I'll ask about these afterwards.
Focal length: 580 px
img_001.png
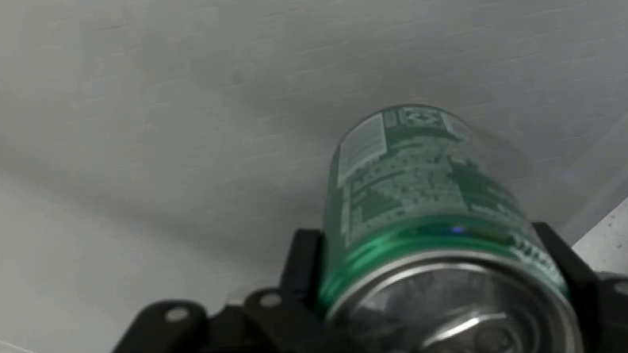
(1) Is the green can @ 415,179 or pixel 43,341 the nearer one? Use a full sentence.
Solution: Weighing the green can @ 415,179 against pixel 43,341 for camera distance, the nearer is the green can @ 415,179.
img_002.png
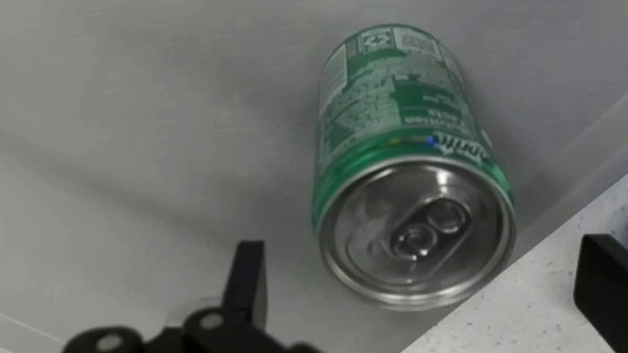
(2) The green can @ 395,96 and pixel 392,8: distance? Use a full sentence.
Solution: The green can @ 395,96 and pixel 392,8 sit about 7.0 centimetres from each other.
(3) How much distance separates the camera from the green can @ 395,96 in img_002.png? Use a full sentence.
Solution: In camera coordinates, the green can @ 395,96 in img_002.png has a depth of 17.1 centimetres.
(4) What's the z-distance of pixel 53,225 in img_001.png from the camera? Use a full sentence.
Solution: The image puts pixel 53,225 in img_001.png at a depth of 27.9 centimetres.
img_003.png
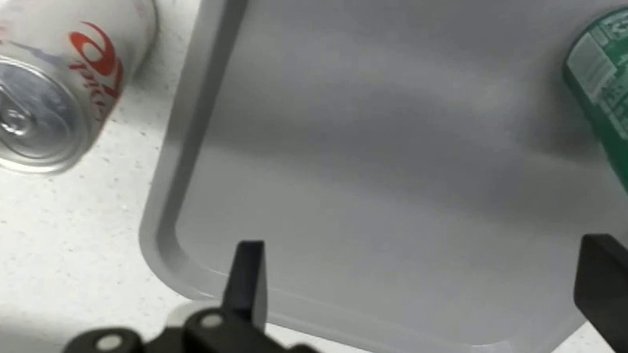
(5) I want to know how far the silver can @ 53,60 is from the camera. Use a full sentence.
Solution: Along the camera's viewing axis, the silver can @ 53,60 is 20.5 centimetres out.
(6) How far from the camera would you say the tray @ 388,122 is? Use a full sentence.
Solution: Looking through the camera, the tray @ 388,122 is about 32.4 centimetres away.
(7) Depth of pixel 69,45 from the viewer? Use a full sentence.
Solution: The camera depth at pixel 69,45 is 21.5 centimetres.
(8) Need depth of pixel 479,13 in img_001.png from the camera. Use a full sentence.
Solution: The distance from the camera to pixel 479,13 in img_001.png is 22.5 centimetres.
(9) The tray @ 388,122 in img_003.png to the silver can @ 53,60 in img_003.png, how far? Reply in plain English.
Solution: Straight-line distance, the tray @ 388,122 in img_003.png to the silver can @ 53,60 in img_003.png: 17.9 centimetres.
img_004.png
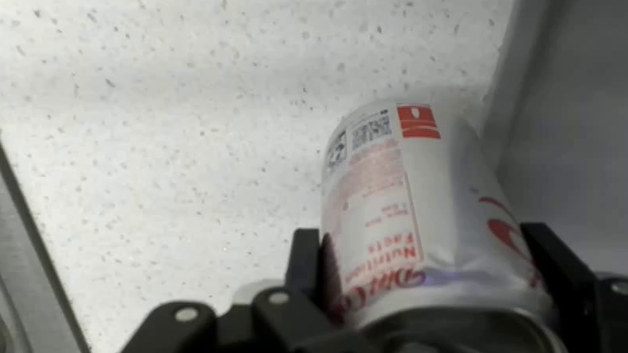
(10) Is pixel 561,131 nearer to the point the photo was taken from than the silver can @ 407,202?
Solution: No.
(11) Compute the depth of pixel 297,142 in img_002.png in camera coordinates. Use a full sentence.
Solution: Relative to the camera, pixel 297,142 in img_002.png sits at a depth of 26.0 centimetres.
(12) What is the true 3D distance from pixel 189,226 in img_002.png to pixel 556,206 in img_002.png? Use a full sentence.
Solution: The distance from pixel 189,226 in img_002.png to pixel 556,206 in img_002.png is 17.4 centimetres.
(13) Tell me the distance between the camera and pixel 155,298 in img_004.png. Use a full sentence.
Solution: Pixel 155,298 in img_004.png sits 32.2 centimetres from the camera.
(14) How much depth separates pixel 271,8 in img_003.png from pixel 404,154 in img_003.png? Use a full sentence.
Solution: Along the optical axis, pixel 404,154 in img_003.png is offset behind pixel 271,8 in img_003.png by 4.9 centimetres.
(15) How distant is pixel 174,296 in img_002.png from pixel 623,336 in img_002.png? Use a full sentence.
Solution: Taking depth into account, pixel 623,336 in img_002.png and pixel 174,296 in img_002.png are 23.4 centimetres apart.
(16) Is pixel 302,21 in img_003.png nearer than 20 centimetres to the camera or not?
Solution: No.
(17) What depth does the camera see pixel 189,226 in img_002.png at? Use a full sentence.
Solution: In camera coordinates, pixel 189,226 in img_002.png has a depth of 28.8 centimetres.
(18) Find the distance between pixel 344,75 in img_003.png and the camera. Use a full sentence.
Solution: Along the camera's viewing axis, pixel 344,75 in img_003.png is 30.8 centimetres out.
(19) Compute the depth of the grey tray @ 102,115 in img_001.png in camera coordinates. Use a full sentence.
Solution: Relative to the camera, the grey tray @ 102,115 in img_001.png sits at a depth of 24.8 centimetres.
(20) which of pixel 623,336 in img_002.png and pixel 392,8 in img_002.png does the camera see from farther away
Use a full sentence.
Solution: As for pixel 623,336 in img_002.png and pixel 392,8 in img_002.png, the farther away is pixel 392,8 in img_002.png.
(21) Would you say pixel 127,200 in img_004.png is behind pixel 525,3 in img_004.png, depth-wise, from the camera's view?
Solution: Yes.
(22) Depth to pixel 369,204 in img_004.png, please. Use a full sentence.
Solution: Pixel 369,204 in img_004.png appears at a camera distance of 15.2 centimetres.
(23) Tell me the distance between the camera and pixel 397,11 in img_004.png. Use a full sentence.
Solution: From where the picture was taken, pixel 397,11 in img_004.png is about 22.5 centimetres away.
